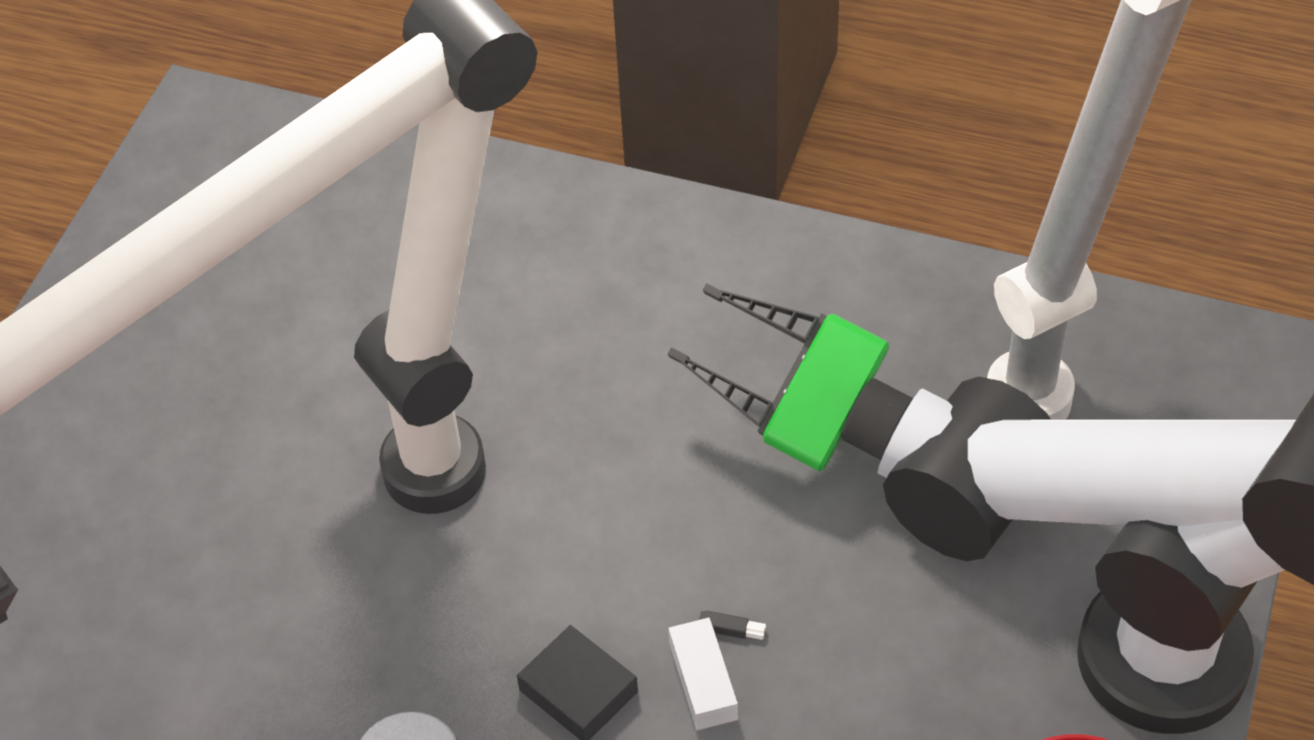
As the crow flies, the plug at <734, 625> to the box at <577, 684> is 0.15 m.
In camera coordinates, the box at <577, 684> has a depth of 1.86 m.
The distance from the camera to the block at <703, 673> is 1.86 m.
